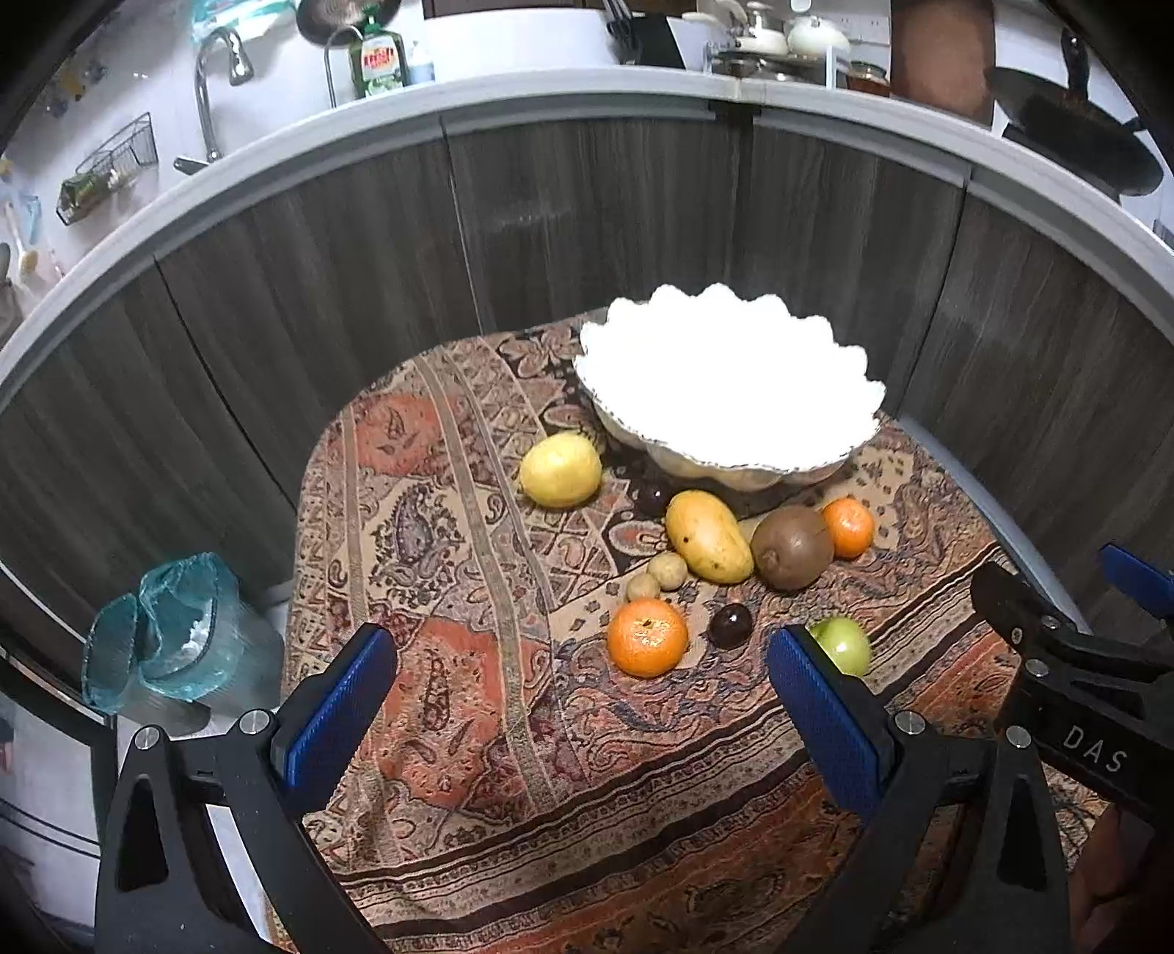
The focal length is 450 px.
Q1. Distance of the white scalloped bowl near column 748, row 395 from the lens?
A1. 17.0 in

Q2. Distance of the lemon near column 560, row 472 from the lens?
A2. 12.8 in

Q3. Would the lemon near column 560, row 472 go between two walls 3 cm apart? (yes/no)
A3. No

